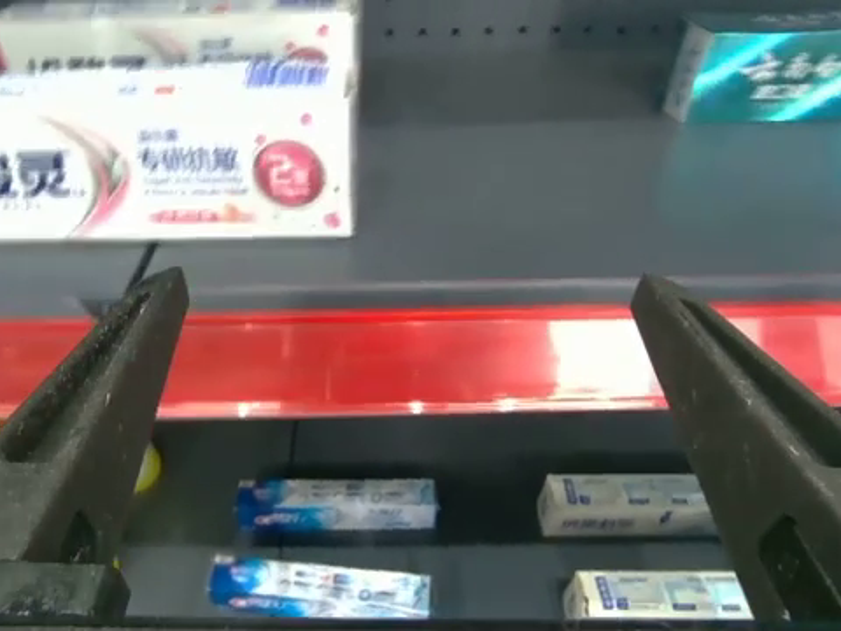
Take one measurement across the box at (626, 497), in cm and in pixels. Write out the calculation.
Physical span ≈ 6.0 cm
Edge pixels: (626, 475), (626, 535)
Span in pixels = 535 - 475 = 60 px
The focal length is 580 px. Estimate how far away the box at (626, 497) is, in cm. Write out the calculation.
Depth = focal length · physical span / span in pixels = 580 · 6.0 / 60 = 58.0 cm
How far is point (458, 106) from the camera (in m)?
0.353
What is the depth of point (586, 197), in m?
0.267
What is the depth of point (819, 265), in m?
0.222
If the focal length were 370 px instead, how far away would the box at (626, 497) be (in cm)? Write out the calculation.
Depth = focal length · physical span / span in pixels = 370 · 6.0 / 60 = 37.0 cm
